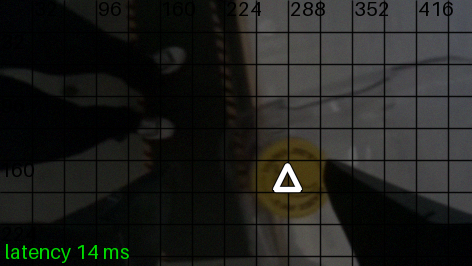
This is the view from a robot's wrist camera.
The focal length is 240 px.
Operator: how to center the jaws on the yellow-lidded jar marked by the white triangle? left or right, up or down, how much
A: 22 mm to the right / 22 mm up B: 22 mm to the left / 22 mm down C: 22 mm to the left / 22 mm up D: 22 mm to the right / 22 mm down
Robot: D
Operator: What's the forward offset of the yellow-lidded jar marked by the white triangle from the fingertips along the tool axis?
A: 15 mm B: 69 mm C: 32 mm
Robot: C
